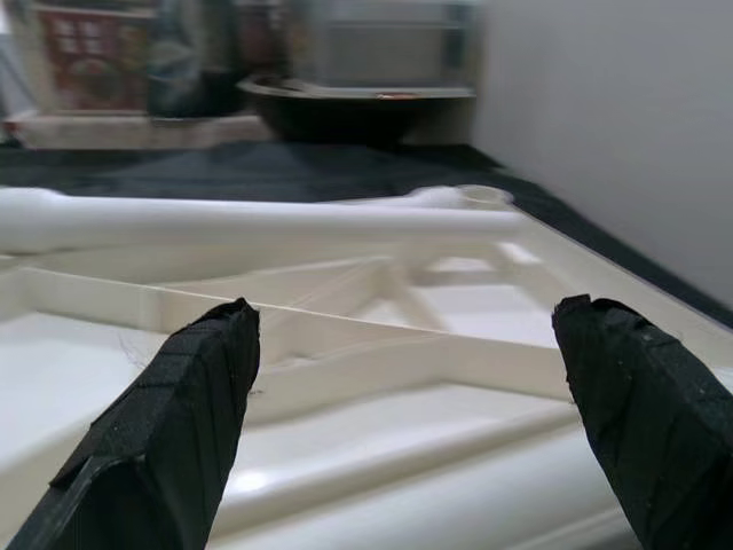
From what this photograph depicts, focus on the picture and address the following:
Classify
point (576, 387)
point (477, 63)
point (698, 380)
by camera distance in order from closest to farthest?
1. point (698, 380)
2. point (576, 387)
3. point (477, 63)

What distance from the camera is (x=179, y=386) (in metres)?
0.068

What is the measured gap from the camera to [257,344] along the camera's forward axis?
10.6 centimetres

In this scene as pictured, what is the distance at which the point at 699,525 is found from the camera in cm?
6.4

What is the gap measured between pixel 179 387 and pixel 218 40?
42.19 inches

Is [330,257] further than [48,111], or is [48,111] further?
[48,111]

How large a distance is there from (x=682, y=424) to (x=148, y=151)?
80.1 cm

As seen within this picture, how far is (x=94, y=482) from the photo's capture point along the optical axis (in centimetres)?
5.6

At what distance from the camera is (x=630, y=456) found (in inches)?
3.01

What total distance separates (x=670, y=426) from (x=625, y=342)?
16 millimetres

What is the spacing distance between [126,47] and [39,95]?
202 mm

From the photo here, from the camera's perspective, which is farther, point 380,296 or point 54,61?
point 54,61

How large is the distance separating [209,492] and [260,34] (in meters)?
1.095

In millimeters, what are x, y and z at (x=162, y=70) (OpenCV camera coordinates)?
(-420, -405, 947)

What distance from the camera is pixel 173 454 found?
65mm

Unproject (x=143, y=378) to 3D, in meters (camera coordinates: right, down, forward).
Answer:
(-0.034, 0.017, 0.071)

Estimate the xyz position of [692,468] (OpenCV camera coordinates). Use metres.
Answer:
(0.045, 0.028, 0.064)

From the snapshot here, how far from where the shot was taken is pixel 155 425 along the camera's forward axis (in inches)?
2.42

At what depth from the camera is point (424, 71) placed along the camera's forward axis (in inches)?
29.84

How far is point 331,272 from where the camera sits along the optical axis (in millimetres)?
318

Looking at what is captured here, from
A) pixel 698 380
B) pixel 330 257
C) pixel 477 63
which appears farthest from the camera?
pixel 477 63

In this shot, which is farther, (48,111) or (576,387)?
(48,111)
